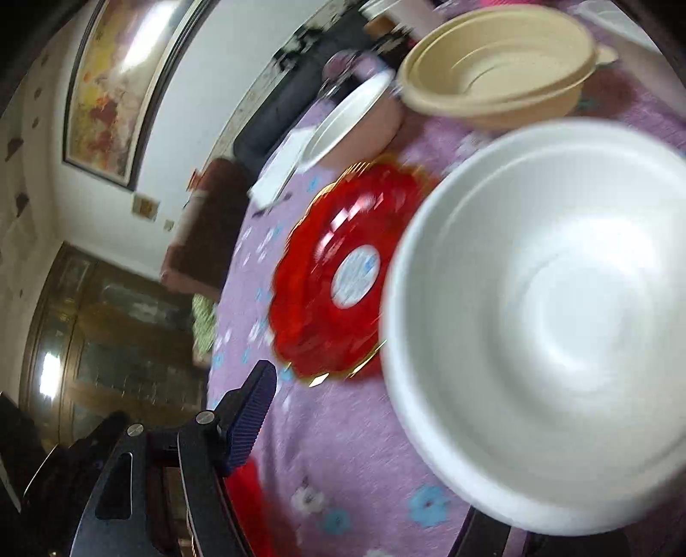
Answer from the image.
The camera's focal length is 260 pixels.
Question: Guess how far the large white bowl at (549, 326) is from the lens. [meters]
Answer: 0.082 m

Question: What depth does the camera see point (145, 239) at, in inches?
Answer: 86.1 in

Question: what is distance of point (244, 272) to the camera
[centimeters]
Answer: 38.0 cm

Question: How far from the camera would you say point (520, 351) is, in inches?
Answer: 3.4 in

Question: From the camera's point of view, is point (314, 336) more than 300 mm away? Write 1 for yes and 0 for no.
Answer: 0

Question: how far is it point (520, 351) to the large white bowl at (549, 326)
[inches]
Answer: 0.6 in

